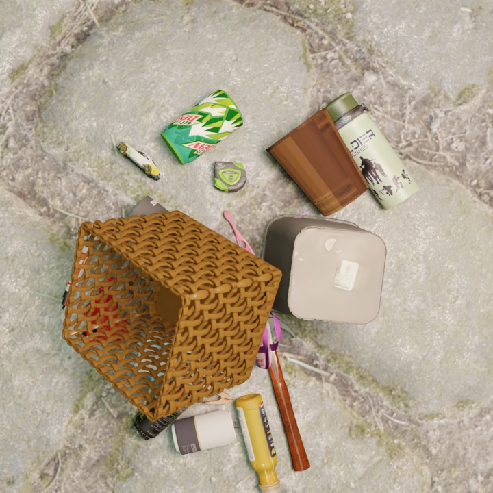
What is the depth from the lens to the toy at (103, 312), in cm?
121.1
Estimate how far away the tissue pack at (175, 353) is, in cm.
117.0
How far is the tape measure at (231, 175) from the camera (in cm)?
122.1
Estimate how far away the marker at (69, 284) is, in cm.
122.7
